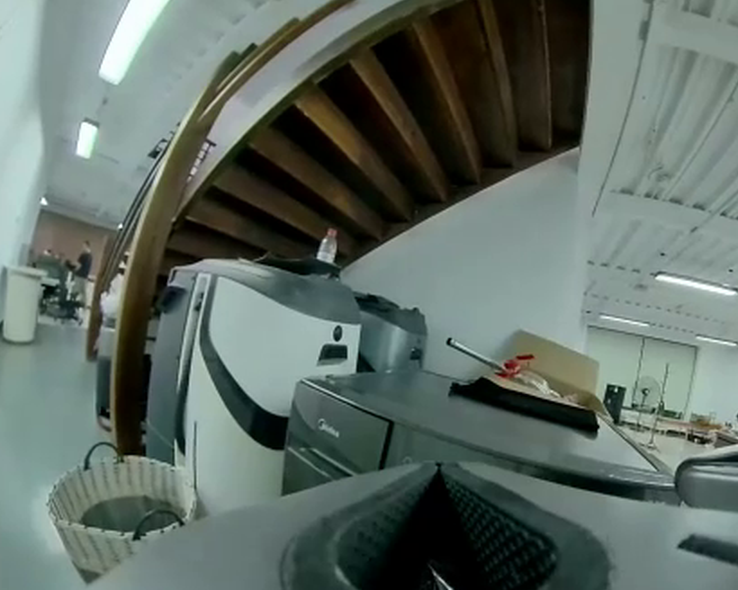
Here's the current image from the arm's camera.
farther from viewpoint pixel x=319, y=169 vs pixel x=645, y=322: Pixel x=645, y=322
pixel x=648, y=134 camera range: 1.0 m
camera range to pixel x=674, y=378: 3.4 m
